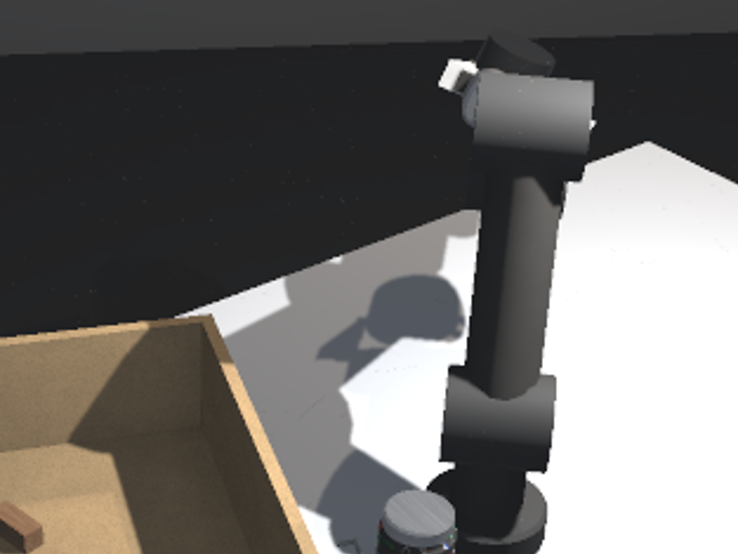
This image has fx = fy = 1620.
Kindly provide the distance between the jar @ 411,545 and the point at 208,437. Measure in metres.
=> Roughly 0.30 metres.
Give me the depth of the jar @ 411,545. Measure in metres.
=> 1.27 metres.
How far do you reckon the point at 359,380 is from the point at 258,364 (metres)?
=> Estimated: 0.10 metres.
